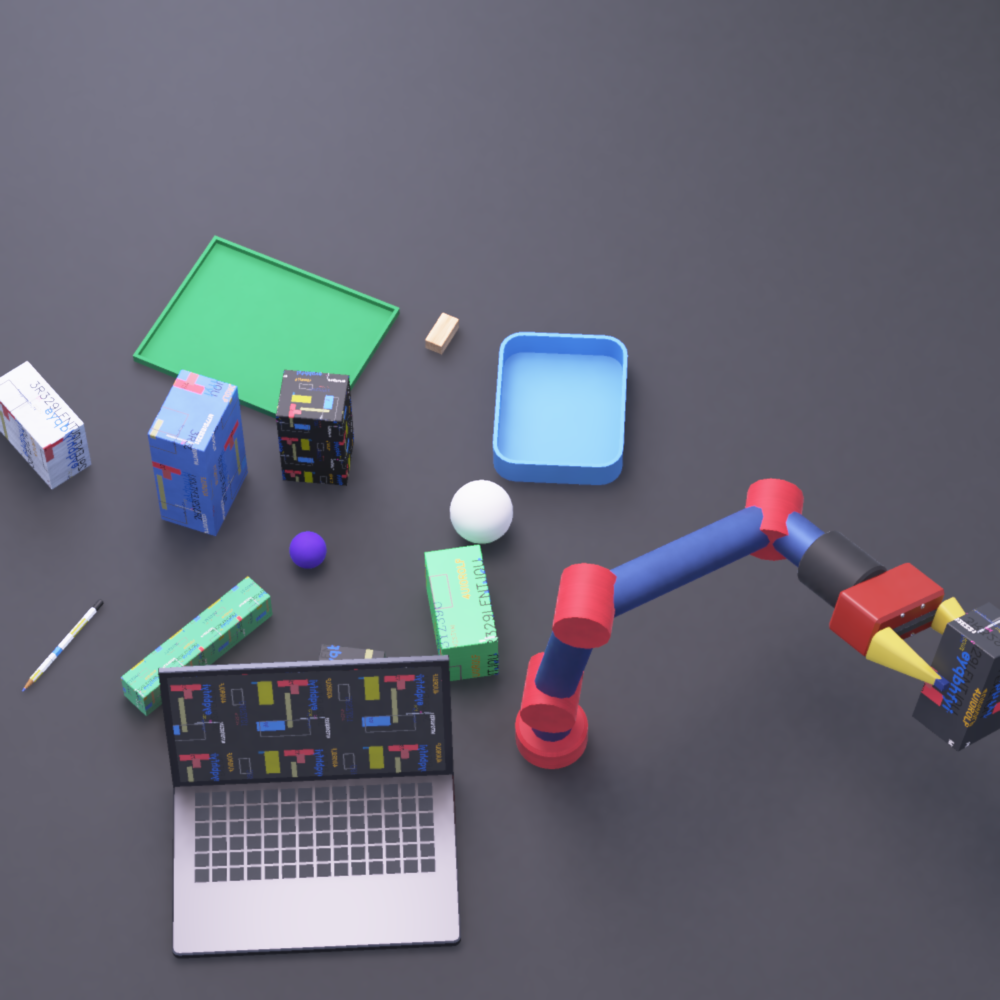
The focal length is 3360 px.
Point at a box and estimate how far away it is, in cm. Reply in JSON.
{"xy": [199, 641], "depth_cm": 379.9}
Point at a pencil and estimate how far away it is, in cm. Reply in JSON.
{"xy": [64, 643], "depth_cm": 383.9}
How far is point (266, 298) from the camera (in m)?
4.117
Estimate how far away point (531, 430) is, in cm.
400.5
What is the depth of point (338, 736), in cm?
368.0
